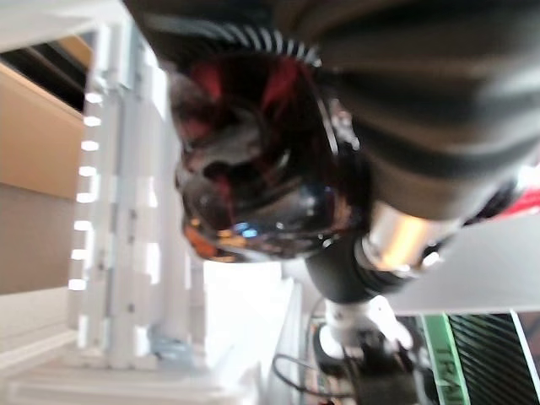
- depth of point 504,170
[m]
- I'd say 0.071 m.
- Compute the depth of point 385,89 in camera coordinates. [m]
- About 0.062 m.
- What distance separates point 372,114 from the camera, in m?
- Maybe 0.070 m.
- 0.047 m: is point 432,199 farther than that from the camera? (Y/N)
- Y.
- Tell me how far into the scene point 487,36 sits, measured from the camera. [m]
- 0.045 m or so.
- For this image, determine the depth of point 395,26. [m]
- About 0.050 m from the camera.
- I'd like the distance from the camera to point 380,99. [m]
- About 0.065 m.
